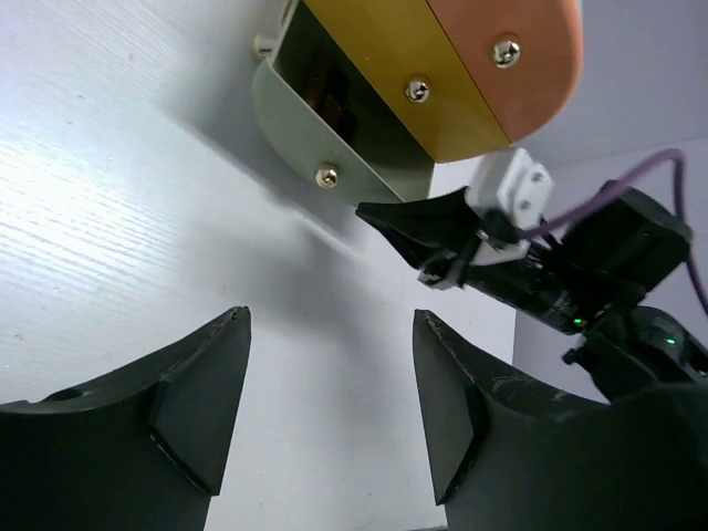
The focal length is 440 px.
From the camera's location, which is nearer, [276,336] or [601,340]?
[601,340]

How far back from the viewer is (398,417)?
1.769 feet

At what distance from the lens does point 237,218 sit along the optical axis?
0.38 m

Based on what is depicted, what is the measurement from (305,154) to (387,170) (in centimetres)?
11.8

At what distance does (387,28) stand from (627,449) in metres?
0.34

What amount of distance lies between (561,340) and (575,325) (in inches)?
21.81

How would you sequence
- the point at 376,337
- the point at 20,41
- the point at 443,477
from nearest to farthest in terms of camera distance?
the point at 443,477, the point at 20,41, the point at 376,337

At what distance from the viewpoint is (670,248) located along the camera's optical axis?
0.28 metres

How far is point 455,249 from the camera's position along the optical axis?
1.015 feet

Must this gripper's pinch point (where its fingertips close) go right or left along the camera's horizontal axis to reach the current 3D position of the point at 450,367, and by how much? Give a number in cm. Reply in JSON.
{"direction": "right", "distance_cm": 2.8}

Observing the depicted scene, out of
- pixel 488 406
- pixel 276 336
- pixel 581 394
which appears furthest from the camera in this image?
pixel 581 394

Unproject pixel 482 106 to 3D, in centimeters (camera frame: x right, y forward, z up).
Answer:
(11.7, 36.7, 13.8)

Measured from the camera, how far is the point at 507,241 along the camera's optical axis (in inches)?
10.47

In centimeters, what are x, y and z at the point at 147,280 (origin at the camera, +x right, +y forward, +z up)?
(-14.6, 31.8, -0.8)

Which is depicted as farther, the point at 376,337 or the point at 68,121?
the point at 376,337

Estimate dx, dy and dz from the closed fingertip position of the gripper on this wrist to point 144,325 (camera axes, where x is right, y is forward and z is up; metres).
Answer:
(-0.141, 0.165, -0.024)

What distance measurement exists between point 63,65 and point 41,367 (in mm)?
196

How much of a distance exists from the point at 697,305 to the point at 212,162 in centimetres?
80.0

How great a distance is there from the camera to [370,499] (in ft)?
1.61

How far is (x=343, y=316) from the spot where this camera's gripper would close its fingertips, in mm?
327

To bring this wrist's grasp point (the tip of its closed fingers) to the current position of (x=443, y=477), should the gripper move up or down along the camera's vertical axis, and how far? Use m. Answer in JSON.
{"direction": "down", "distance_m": 0.033}

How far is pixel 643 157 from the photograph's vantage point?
2.801 ft

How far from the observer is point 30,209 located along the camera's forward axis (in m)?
0.27

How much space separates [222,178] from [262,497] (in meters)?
0.28

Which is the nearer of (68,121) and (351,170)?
(68,121)

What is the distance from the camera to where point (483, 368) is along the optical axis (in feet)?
0.30

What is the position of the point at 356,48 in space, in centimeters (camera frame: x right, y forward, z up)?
(0.9, 34.2, 17.6)
